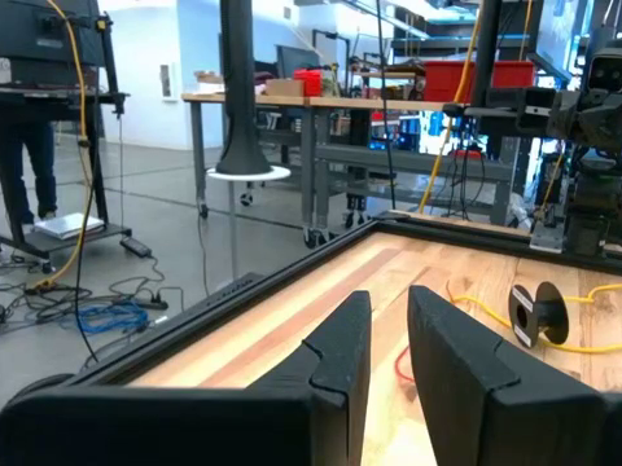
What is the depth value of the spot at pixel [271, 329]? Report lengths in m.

0.480m from the camera.

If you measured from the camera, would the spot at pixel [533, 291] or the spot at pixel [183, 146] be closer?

The spot at pixel [533, 291] sits closer.

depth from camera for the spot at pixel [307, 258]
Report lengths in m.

Around 0.646m.

